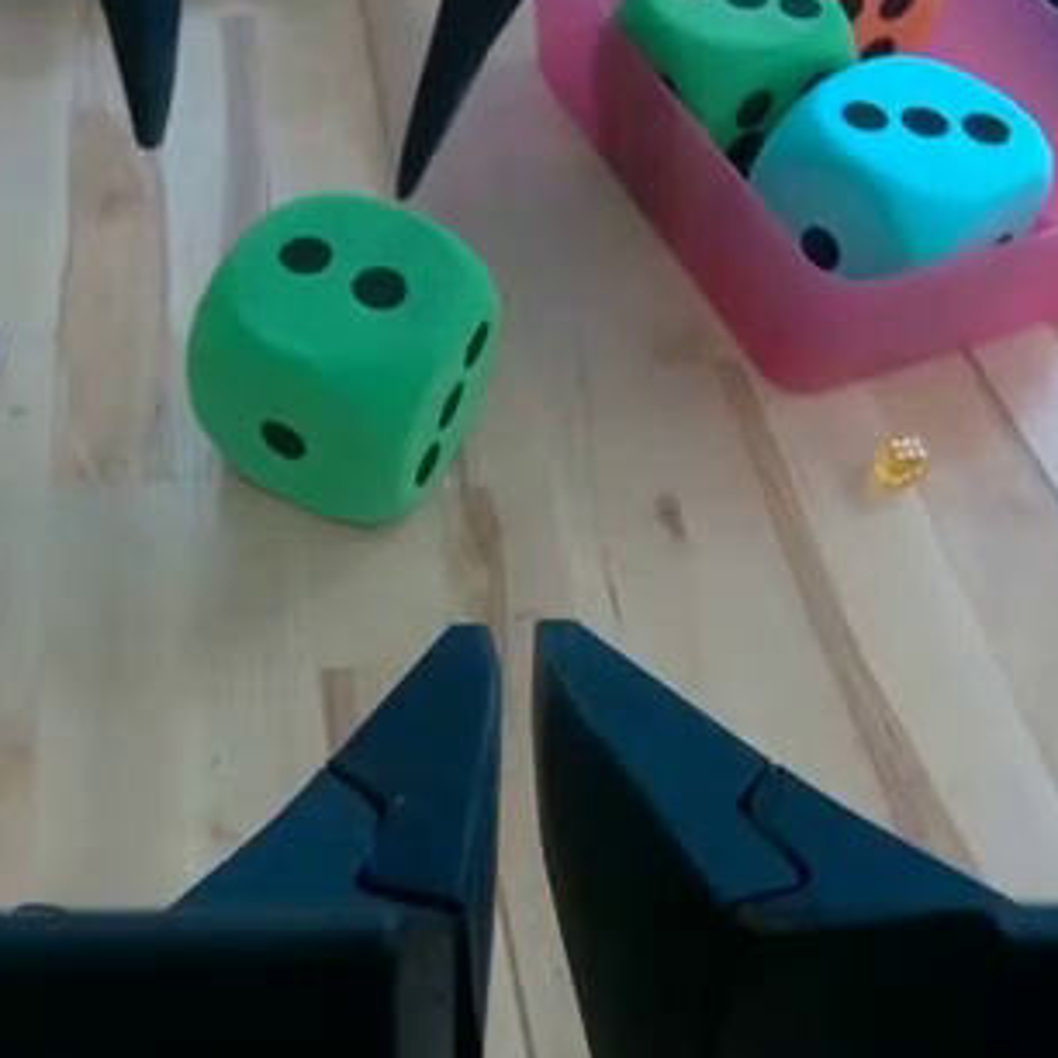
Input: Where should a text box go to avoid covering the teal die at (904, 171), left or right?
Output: Left.
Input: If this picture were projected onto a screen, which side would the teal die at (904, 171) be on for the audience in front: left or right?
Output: Right.
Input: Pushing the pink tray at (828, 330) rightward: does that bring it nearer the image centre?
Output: No.
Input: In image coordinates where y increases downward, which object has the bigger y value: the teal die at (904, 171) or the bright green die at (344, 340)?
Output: The bright green die.
